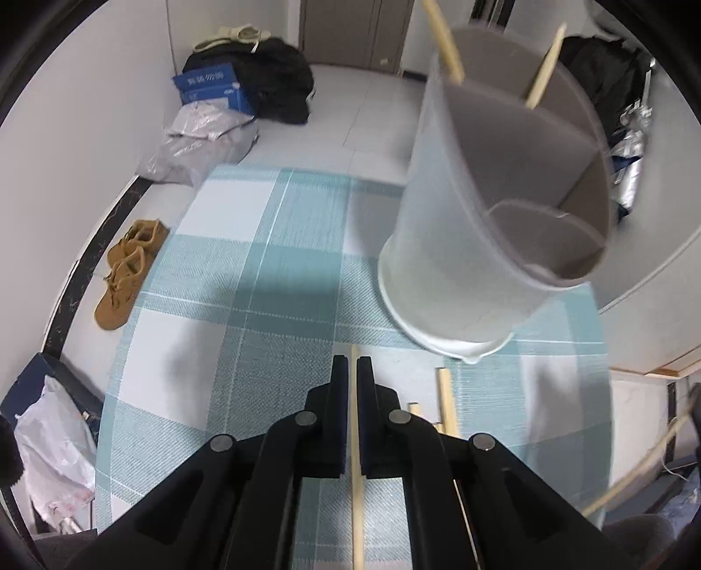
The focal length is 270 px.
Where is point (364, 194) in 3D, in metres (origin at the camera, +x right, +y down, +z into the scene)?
(0.013, -0.097, 0.238)

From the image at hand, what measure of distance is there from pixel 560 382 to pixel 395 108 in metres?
1.57

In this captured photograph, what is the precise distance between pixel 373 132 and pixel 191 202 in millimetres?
1115

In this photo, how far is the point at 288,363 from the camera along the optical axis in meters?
0.16

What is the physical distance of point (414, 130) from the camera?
1127 millimetres

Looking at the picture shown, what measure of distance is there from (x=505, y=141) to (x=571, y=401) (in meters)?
0.21

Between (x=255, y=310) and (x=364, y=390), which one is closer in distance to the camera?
(x=364, y=390)

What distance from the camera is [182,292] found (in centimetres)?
17.0

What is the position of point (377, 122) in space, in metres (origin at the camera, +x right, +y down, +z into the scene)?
(0.136, -0.863, 1.118)

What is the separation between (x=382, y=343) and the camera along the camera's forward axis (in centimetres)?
17.4

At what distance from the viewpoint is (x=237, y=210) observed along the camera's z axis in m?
0.21

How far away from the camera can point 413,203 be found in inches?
4.64

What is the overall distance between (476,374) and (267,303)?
0.15 metres

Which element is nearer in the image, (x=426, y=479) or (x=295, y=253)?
(x=426, y=479)

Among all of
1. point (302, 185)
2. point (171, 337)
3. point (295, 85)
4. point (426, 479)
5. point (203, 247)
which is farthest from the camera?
point (295, 85)

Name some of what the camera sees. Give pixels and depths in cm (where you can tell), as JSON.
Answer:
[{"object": "grey round utensil holder", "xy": [495, 220], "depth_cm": 8.8}, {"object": "blue checked tablecloth", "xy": [246, 280], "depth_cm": 18.2}, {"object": "blue box", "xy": [209, 87], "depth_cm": 71.3}, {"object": "wooden chopstick", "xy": [355, 437]}]

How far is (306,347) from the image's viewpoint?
16.6cm

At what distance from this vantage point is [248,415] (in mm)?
141
